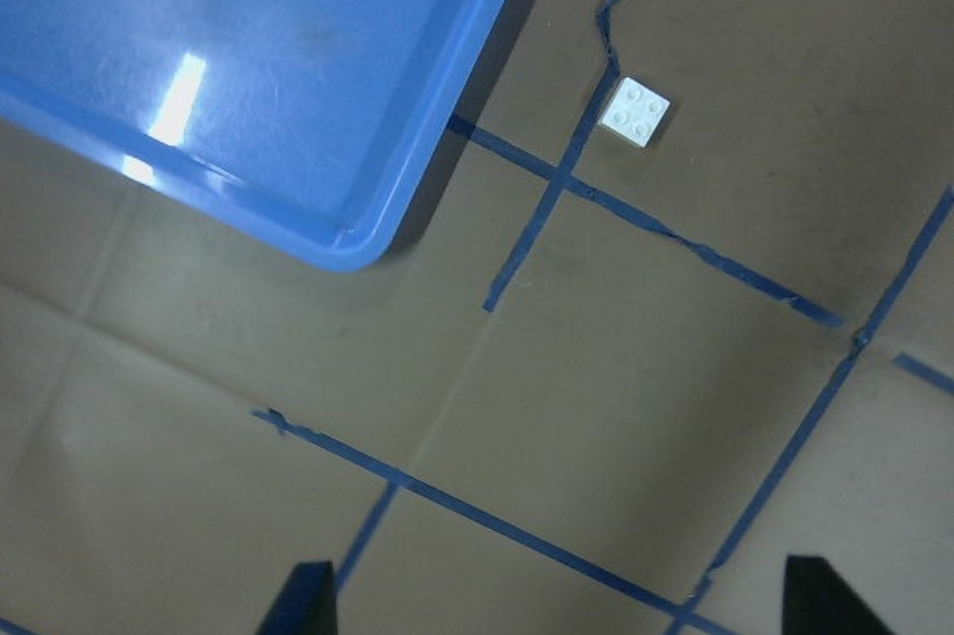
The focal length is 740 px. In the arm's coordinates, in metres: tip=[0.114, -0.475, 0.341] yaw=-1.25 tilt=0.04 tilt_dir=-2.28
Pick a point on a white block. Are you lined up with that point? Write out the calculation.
White block: at (636, 108)
Spot straight below the gripper: (512, 328)
Offset right in the picture ≈ 0.079 m
Offset up in the picture ≈ 0.140 m
Picture right, in the arm's axes = (cos(yaw), sin(yaw)) = (cos(-1.25), sin(-1.25)) = (0.315, -0.949)
Picture up, in the arm's axes = (-sin(yaw), cos(yaw)) = (0.949, 0.315)
Move = offset right · picture right + offset up · picture up = 0.079 · (0.315, -0.949) + 0.140 · (0.949, 0.315) = (0.158, -0.031) m
Goal = tip + move = (0.114, -0.475) + (0.158, -0.031) = (0.272, -0.506) m
Length of the move = √(0.158² + (-0.031)²) = 0.161 m
Lined up (within 0.02 m)? 0.161 ≥ 0.02, so no
